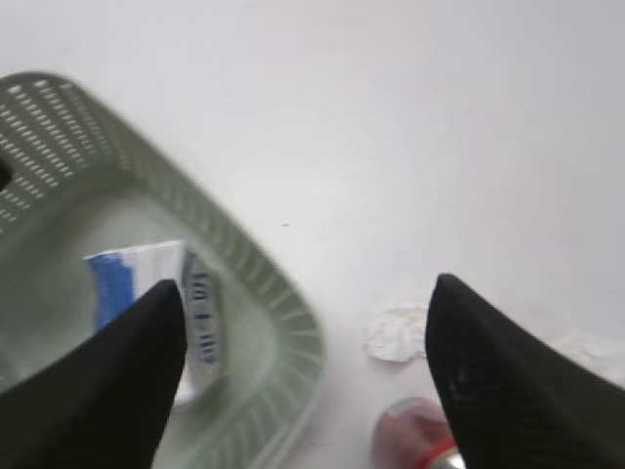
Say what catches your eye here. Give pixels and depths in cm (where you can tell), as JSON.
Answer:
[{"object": "basket", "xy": [282, 322], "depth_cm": 33.9}, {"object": "milk", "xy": [159, 265]}]

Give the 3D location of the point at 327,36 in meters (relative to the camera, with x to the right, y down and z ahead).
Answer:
(0.011, -0.148, 0.394)

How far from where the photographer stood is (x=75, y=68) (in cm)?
39.3

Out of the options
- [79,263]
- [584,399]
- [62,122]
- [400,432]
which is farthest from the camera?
[79,263]

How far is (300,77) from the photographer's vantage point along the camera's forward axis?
1.265 feet

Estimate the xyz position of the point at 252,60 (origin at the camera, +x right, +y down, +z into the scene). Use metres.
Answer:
(-0.051, -0.127, 0.391)

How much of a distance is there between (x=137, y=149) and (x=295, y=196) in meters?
0.116

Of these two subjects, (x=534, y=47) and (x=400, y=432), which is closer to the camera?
(x=400, y=432)

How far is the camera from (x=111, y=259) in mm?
239

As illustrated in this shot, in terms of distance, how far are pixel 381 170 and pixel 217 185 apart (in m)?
0.126

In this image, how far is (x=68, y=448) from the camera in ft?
0.212

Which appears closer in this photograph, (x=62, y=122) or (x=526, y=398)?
(x=526, y=398)

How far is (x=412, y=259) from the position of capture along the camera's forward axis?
1.143 ft

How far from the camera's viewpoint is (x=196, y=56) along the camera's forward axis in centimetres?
39.3

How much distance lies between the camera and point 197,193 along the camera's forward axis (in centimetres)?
32.9

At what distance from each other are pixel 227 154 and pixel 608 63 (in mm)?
313

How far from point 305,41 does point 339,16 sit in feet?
0.120

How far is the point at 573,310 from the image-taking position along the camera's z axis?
0.338 metres
